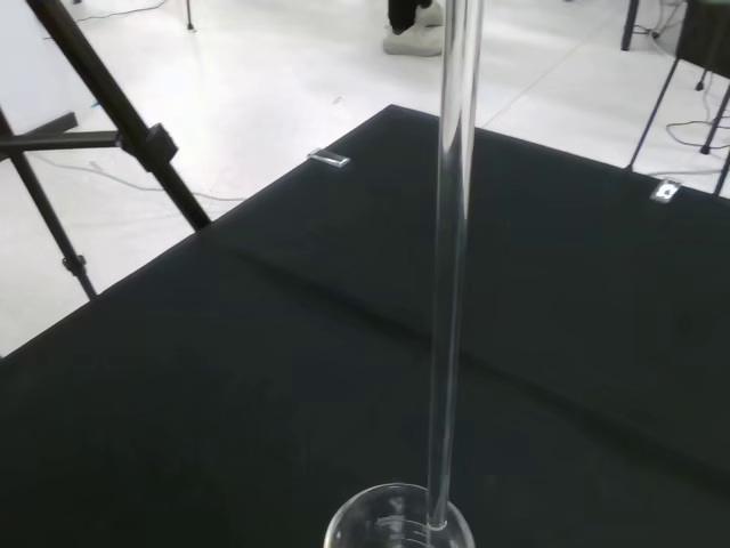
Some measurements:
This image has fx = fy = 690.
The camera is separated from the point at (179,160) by 2.087 m.
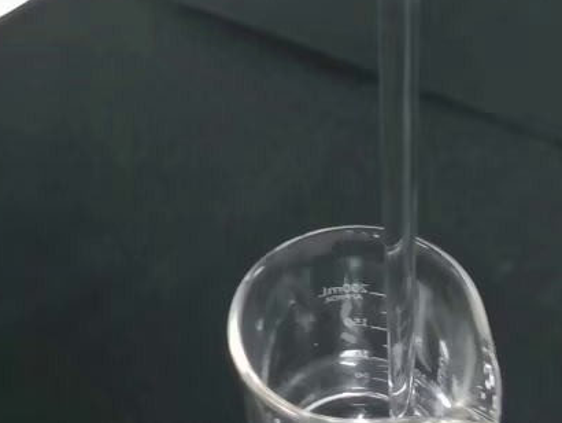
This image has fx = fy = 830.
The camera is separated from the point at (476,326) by 0.218 m.
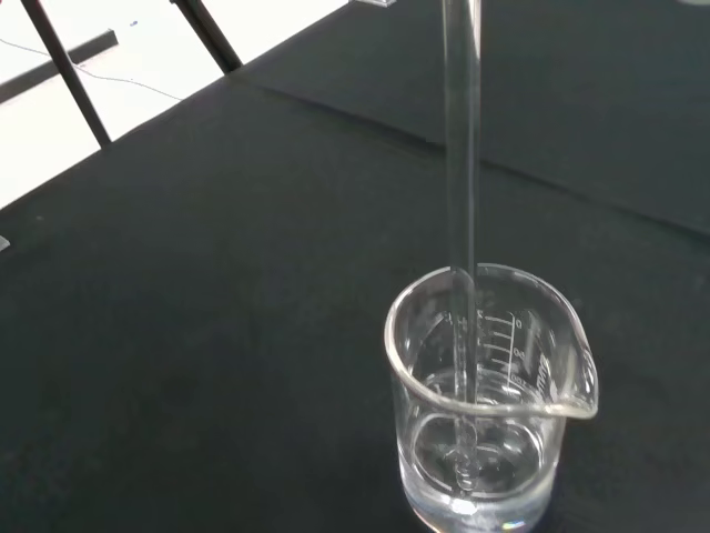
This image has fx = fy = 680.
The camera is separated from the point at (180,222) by 0.441 m.
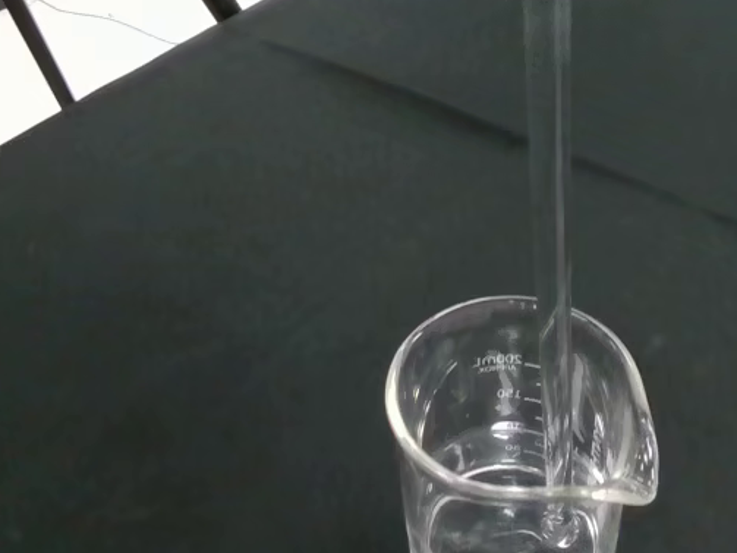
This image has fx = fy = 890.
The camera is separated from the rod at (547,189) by 0.431 m.
